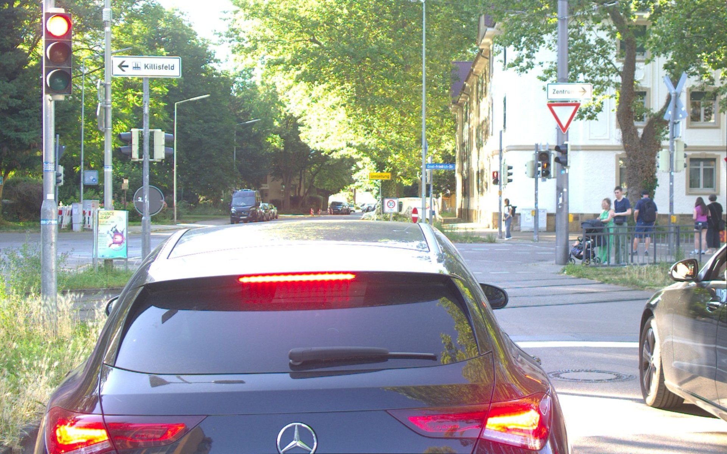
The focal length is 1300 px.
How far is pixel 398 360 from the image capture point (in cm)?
378

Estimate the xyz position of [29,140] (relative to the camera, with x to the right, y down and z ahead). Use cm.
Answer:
(-1503, -366, 5876)

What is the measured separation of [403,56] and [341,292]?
2295 inches

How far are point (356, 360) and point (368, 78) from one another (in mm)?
63513

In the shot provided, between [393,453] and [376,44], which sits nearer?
[393,453]

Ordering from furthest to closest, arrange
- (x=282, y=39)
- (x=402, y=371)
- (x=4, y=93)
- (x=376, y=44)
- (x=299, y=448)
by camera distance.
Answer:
(x=282, y=39) → (x=376, y=44) → (x=4, y=93) → (x=402, y=371) → (x=299, y=448)

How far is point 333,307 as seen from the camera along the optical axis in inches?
159

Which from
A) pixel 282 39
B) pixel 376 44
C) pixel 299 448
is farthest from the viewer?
pixel 282 39

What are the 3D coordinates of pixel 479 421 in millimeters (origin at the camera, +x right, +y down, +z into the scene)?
(343, 572, 3745)

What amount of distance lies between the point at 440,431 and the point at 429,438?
0.04 meters

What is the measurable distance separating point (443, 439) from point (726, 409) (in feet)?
14.9

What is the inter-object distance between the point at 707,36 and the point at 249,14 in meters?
35.5

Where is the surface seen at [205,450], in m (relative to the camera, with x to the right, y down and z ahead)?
(-0.43, 0.62, 3.55)

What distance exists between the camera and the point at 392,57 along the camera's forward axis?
60986 millimetres

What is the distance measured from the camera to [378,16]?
61.8 meters

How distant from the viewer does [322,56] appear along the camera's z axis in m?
62.1

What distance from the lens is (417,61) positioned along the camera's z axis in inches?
2446

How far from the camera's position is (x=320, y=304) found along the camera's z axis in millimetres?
4104

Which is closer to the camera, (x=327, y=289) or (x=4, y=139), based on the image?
(x=327, y=289)

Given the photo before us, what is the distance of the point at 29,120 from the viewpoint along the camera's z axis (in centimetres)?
6036

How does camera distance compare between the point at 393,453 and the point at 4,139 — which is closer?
the point at 393,453

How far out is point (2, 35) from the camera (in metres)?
61.8

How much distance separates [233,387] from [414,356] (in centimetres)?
54
